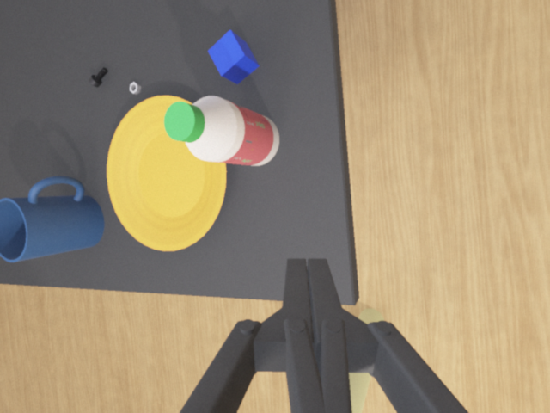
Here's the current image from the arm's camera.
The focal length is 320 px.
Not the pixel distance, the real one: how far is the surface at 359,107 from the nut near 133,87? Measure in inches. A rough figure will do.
35 inches
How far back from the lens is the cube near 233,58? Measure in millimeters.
Estimated at 332 millimeters.
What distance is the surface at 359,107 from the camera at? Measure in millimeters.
Its depth is about 1147 millimeters.
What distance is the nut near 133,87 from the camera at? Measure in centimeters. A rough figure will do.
About 43 centimeters.
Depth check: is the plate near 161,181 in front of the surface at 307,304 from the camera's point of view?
nope
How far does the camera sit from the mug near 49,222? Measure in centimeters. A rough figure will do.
Around 41 centimeters.
